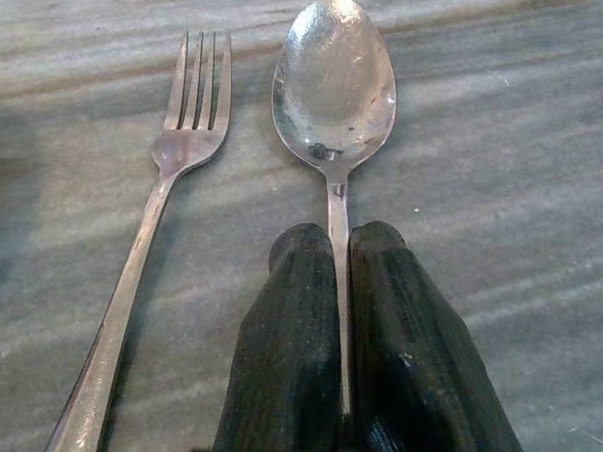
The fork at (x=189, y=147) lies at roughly 13 cm from the camera.
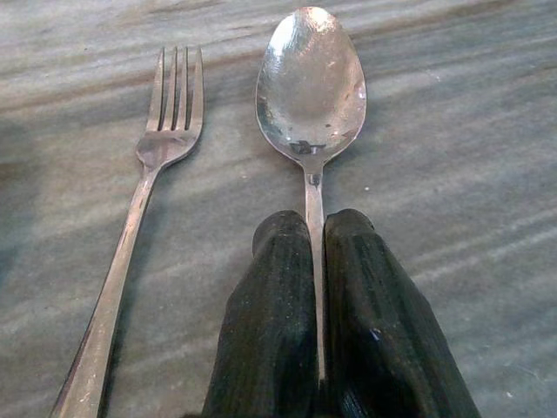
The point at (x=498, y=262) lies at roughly 10 cm from the camera.
